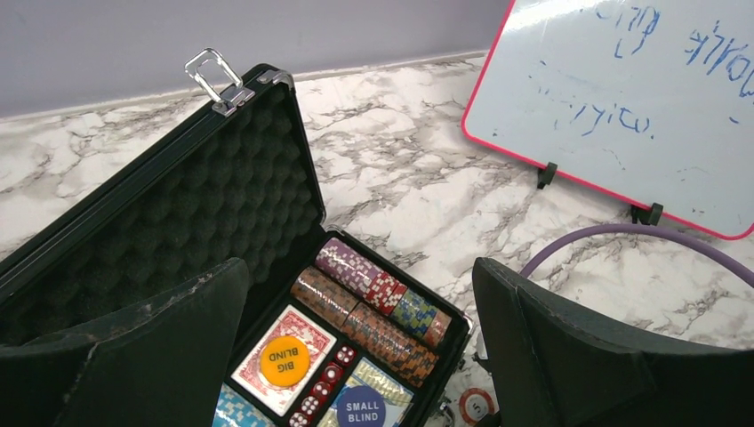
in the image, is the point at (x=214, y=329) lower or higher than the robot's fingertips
Lower
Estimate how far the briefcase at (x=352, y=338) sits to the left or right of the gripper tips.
Left: 2.1 centimeters
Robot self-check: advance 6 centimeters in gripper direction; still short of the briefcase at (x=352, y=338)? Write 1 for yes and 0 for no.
1
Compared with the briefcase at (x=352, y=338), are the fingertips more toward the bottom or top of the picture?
Top
